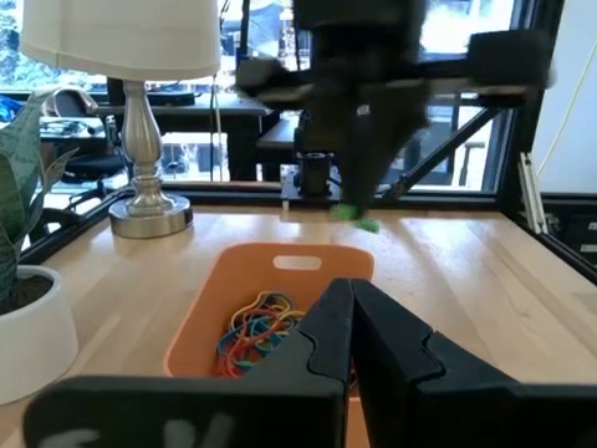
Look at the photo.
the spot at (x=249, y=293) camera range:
396 millimeters
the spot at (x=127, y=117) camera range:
605 millimeters
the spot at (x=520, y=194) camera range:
709 millimeters
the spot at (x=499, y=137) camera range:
716 millimeters
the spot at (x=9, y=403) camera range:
307 millimeters
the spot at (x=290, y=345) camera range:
68 millimeters
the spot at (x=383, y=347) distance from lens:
74 millimeters
